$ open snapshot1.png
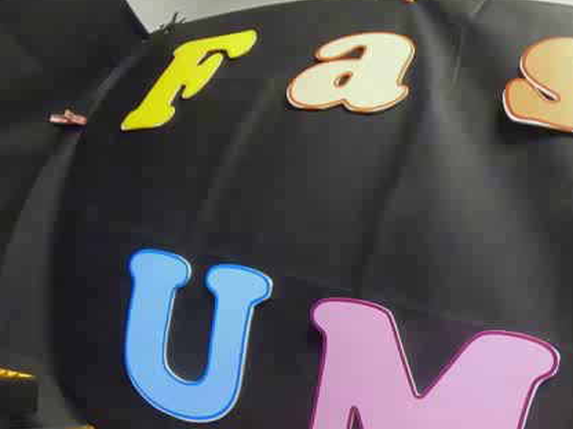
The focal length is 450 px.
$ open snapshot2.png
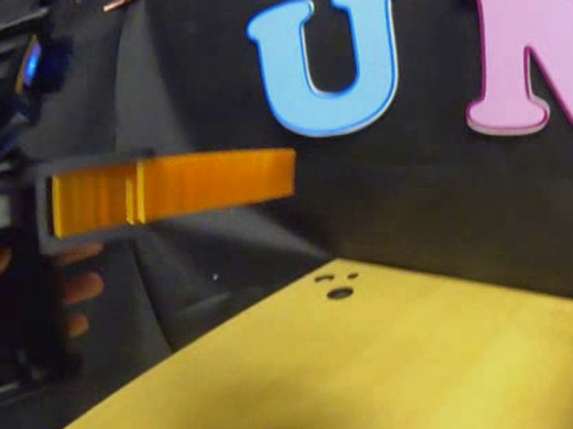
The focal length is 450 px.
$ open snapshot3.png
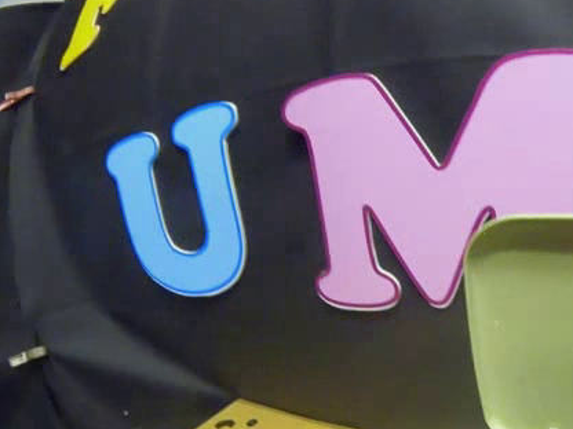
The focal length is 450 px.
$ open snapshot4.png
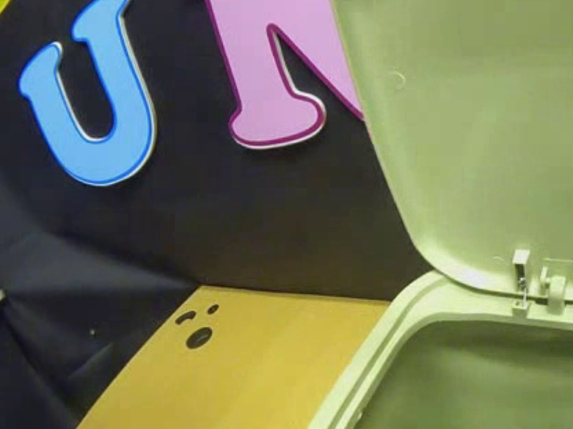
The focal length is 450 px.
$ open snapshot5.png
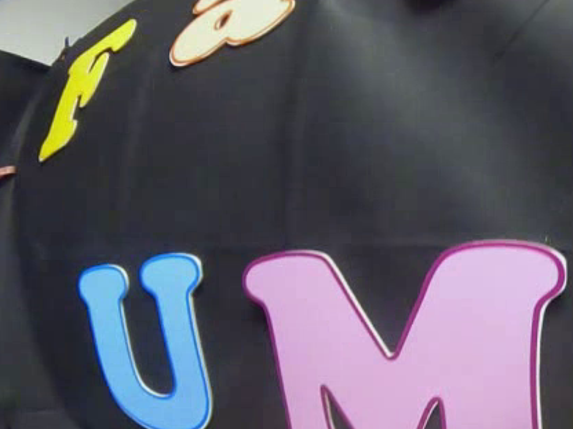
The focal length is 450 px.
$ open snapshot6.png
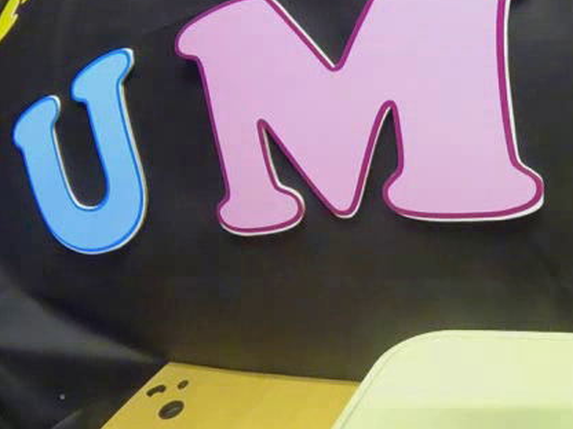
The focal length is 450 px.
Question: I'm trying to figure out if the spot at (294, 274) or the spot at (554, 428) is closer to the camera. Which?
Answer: spot at (554, 428)

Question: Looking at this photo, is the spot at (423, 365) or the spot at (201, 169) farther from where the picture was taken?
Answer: spot at (201, 169)

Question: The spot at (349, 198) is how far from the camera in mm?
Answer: 430

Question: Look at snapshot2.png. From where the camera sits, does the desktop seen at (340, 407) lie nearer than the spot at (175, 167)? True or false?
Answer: false

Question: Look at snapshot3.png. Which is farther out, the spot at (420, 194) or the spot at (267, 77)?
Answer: spot at (267, 77)

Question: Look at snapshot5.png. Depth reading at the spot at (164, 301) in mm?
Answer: 594

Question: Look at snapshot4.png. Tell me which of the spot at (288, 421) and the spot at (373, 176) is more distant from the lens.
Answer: spot at (288, 421)

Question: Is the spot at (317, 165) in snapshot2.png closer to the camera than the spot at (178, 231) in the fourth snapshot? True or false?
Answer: false

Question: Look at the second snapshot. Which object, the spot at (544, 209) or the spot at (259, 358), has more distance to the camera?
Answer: spot at (259, 358)

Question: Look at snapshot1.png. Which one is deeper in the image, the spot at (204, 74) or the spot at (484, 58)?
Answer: spot at (204, 74)

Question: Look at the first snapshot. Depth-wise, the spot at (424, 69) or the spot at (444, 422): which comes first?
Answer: spot at (444, 422)

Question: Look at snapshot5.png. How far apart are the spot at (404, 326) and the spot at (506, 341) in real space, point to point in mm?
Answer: 99

